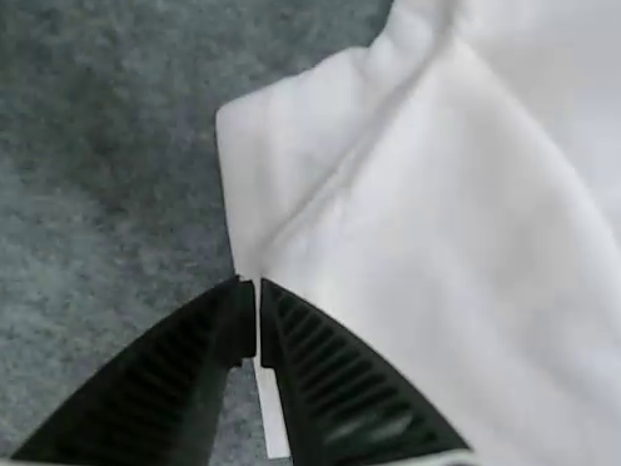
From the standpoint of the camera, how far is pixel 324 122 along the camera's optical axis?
4.64 inches

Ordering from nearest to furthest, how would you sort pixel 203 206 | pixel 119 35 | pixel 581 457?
1. pixel 119 35
2. pixel 203 206
3. pixel 581 457

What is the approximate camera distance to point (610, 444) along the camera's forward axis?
155mm

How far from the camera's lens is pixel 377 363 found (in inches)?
3.96

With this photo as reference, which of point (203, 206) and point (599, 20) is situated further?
point (203, 206)

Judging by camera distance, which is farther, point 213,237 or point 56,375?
point 56,375

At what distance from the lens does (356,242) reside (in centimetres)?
13.1

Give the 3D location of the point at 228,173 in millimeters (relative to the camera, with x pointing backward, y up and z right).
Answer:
(-125, 13, -18)

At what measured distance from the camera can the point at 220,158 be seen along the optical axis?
0.403 ft

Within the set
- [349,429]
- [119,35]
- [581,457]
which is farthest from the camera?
[581,457]

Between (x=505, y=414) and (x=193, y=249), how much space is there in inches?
3.64

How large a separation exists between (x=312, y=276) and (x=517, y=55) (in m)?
0.063

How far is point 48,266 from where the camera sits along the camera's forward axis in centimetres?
14.0

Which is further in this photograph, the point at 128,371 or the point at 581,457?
the point at 581,457

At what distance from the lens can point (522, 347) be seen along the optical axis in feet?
0.471

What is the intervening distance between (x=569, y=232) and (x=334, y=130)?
56mm

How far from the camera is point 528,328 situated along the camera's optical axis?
14.1 centimetres

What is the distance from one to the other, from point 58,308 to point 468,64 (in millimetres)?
116

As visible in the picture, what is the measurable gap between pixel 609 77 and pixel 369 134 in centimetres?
4.7

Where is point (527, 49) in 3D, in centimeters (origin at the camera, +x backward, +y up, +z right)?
(-10.9, 3.5, 4.1)

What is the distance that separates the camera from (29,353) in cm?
15.7

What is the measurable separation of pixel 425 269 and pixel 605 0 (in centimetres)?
6.5

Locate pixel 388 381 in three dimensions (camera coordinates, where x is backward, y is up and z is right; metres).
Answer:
(-0.097, -0.025, 0.013)
